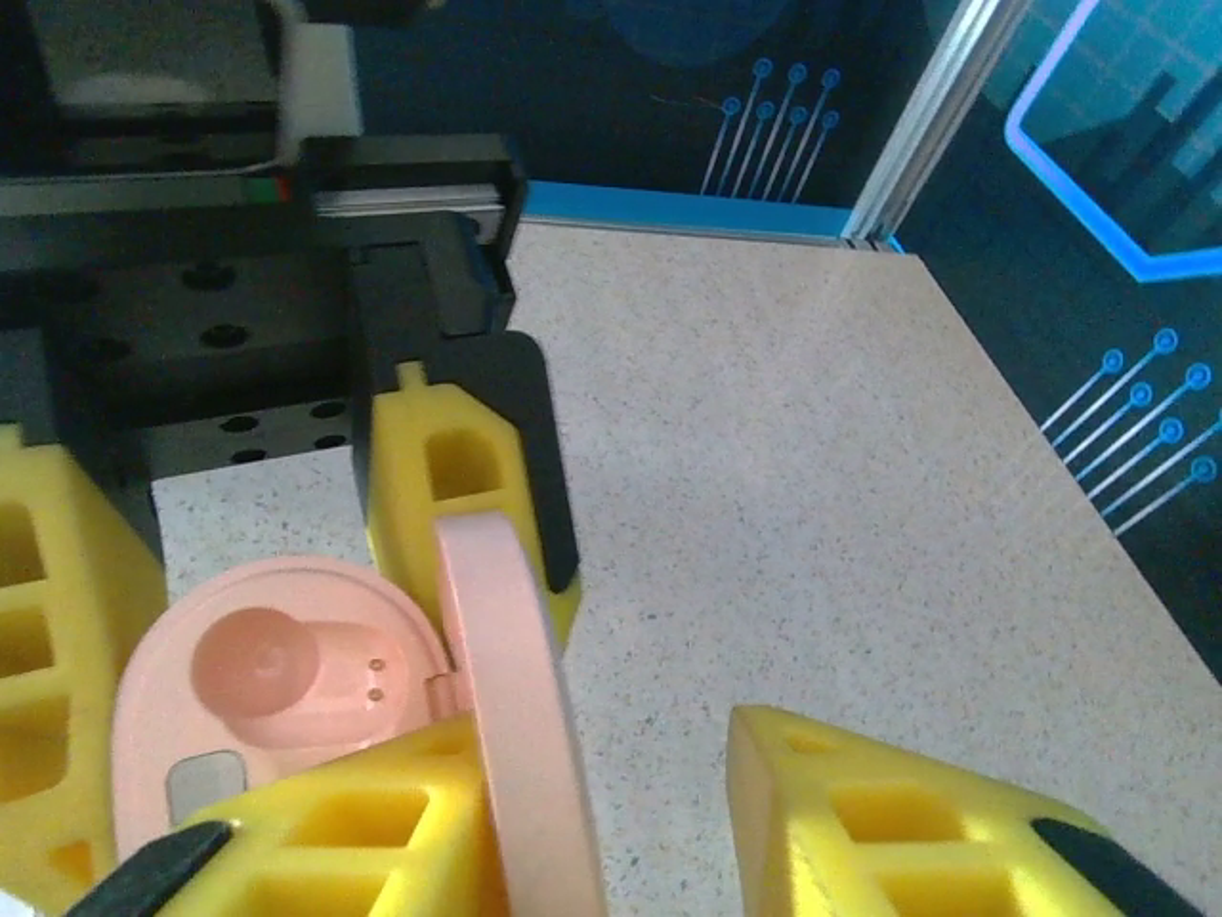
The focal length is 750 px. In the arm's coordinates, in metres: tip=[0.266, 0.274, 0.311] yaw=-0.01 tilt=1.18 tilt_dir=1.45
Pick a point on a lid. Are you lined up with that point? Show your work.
Lid: at (506, 707)
Where the gripper would land, going straight down: below the image
Gap right in the image ≈ -0.017 m
Gap up in the image ≈ -0.005 m, ignoring height (the point only appears above the landing spot because of the viewpoint)
Image right, in the arm's axes = (cos(yaw), sin(yaw)) = (cos(-0.01), sin(-0.01)) = (1.000, -0.010)
Image up, in the arm's axes = (-sin(yaw), cos(yaw)) = (0.010, 1.000)
Move = gap right · image right + gap up · image up = -0.017 · (1.000, -0.010) + (-0.005) · (0.010, 1.000) = (-0.017, -0.005) m
New position = tip + move = (0.266, 0.274) + (-0.017, -0.005) = (0.249, 0.269) m
Distance to move = √((-0.017)² + (-0.005)²) = 0.018 m
Lined up (within 0.02 m)? 0.018 < 0.02, so yes
